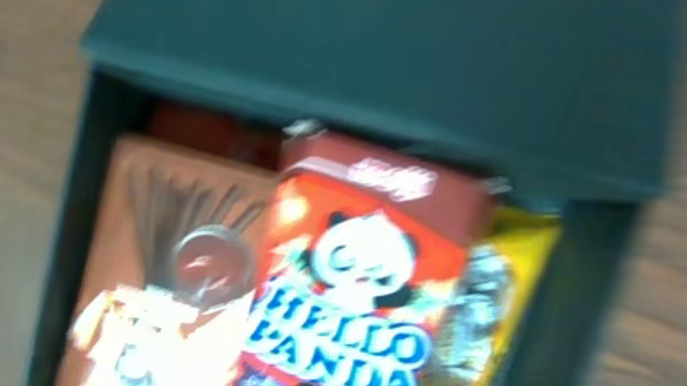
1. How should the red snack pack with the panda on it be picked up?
Gently, without crushing it.
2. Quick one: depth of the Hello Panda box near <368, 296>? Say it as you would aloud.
seven inches
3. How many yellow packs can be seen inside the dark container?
Just one.
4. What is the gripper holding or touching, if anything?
No gripper fingers are in view, and nothing appears to be held.
